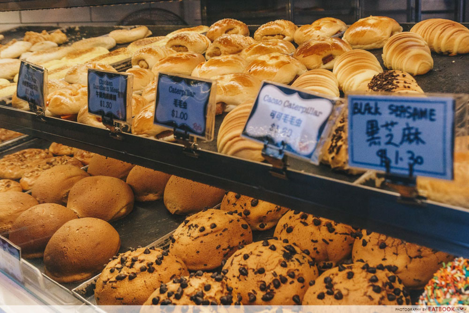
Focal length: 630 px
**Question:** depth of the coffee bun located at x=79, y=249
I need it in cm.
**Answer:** 78.1

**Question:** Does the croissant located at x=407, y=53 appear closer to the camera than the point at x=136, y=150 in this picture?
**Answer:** no

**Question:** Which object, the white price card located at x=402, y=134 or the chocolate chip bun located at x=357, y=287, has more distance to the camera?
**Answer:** chocolate chip bun

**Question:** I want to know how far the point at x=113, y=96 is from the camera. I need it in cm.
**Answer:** 70.2

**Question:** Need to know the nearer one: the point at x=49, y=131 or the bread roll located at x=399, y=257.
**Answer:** bread roll located at x=399, y=257

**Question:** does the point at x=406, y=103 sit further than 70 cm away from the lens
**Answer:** no

